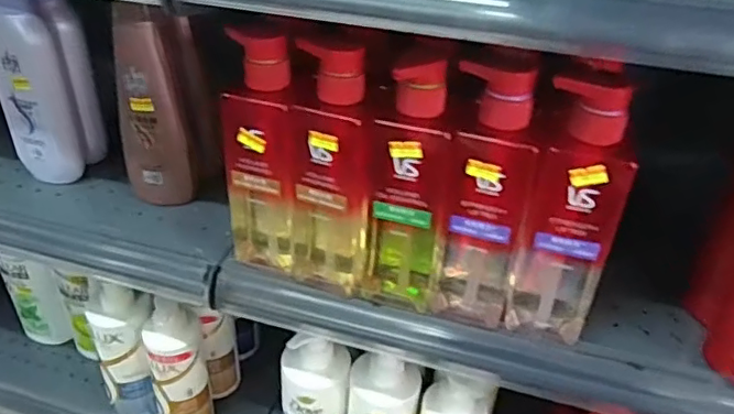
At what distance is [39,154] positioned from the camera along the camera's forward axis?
0.641 metres

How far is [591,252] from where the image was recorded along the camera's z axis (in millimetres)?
454

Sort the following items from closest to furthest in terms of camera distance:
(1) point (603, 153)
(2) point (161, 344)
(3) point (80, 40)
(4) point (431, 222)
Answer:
(1) point (603, 153)
(4) point (431, 222)
(3) point (80, 40)
(2) point (161, 344)

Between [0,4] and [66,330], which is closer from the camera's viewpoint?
[0,4]

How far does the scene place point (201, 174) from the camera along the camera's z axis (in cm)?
63.1

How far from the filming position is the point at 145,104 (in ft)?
1.866

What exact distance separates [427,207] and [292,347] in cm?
25.3

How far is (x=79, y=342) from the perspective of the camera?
86.6cm

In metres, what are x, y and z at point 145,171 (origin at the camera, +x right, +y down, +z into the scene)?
(-0.224, -0.036, 0.611)

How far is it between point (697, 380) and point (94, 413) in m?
0.770

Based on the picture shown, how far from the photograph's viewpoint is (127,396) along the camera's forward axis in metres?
0.769

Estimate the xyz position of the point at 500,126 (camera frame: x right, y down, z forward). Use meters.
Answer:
(0.096, -0.059, 0.446)

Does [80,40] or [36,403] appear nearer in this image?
[80,40]

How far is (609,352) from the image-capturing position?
0.516 meters

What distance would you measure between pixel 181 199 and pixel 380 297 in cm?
24.0

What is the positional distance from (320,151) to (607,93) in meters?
0.206

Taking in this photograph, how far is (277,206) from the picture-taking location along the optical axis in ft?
1.693

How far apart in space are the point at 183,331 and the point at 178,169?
202mm

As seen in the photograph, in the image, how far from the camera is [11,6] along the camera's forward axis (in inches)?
21.68

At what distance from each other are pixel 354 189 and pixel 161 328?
1.099 feet

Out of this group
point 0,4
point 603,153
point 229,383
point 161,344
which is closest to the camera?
point 603,153

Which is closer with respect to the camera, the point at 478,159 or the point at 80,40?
the point at 478,159

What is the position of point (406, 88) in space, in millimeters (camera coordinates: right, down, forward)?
(28, -85, 441)
